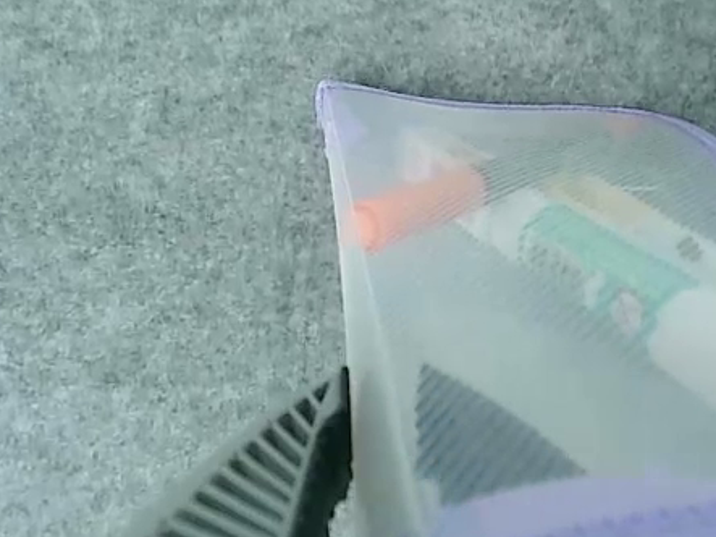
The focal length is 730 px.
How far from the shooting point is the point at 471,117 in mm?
257

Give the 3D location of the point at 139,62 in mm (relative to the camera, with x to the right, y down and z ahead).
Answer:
(-83, -78, 286)

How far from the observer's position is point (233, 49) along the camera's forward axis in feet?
0.925

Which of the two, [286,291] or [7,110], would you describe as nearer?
[286,291]

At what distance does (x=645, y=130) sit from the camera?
0.253m

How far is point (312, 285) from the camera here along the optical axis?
0.269 m

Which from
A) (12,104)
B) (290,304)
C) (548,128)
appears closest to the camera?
(548,128)

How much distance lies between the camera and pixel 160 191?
0.280m

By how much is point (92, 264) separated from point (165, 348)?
42 mm

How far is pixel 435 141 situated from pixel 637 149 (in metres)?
0.069

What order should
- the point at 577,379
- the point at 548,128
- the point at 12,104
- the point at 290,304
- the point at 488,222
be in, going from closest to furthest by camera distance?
the point at 577,379, the point at 488,222, the point at 548,128, the point at 290,304, the point at 12,104

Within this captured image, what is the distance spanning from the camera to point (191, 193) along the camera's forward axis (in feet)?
0.913

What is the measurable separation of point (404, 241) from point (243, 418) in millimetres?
98

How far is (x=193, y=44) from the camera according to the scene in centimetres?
28.4

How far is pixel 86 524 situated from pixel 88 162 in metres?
0.133

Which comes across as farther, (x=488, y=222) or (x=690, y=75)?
(x=690, y=75)

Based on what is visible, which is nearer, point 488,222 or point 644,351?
point 644,351

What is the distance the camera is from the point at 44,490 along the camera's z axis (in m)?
0.274

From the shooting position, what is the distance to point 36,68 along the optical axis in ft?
0.955

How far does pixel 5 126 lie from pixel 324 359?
0.497ft

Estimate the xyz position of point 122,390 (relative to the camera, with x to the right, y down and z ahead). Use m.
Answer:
(-0.086, 0.045, 0.274)

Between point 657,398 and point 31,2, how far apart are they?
0.882 feet

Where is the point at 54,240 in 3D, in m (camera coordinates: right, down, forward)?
(-0.113, -0.011, 0.283)
